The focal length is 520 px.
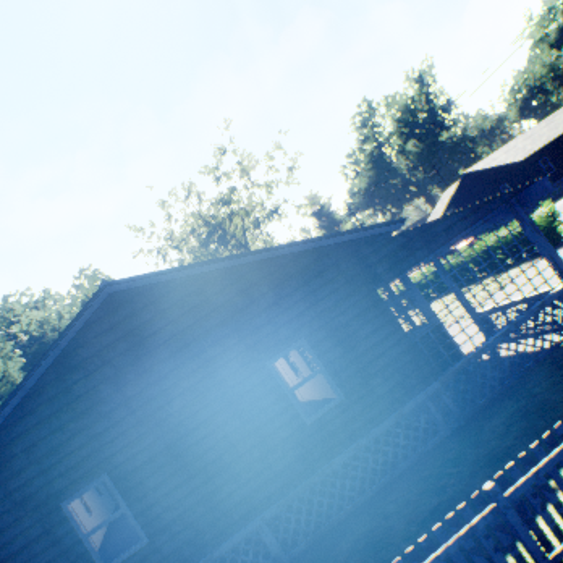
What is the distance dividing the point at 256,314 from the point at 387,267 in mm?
3079

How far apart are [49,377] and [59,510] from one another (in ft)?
8.52

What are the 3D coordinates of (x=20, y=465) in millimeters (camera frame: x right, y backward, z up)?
(-5136, -9360, -3626)

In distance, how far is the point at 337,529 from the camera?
34.0 feet

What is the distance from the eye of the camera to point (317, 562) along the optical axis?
31.1 ft

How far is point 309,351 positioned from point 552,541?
19.0 feet

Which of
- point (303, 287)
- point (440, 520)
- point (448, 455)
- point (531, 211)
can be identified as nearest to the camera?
point (440, 520)

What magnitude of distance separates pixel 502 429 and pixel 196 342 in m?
6.28

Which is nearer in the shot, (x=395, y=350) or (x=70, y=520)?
(x=70, y=520)

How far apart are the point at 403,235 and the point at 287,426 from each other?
500 cm

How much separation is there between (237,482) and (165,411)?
2.07 metres

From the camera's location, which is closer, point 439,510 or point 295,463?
point 439,510

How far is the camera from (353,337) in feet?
38.6

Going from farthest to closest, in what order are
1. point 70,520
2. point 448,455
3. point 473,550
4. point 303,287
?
1. point 303,287
2. point 448,455
3. point 70,520
4. point 473,550

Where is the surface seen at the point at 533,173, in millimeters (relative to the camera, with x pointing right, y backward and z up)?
(22302, -50911, 9374)

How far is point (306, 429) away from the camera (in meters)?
11.0

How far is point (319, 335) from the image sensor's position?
11.6m

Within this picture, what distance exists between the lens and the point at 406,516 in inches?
364

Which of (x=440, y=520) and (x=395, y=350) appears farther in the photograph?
(x=395, y=350)

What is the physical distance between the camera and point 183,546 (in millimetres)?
9752

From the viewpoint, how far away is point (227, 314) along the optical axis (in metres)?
11.2

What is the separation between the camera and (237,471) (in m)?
10.4

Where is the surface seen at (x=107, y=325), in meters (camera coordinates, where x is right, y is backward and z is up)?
(-3.69, -10.47, -0.97)
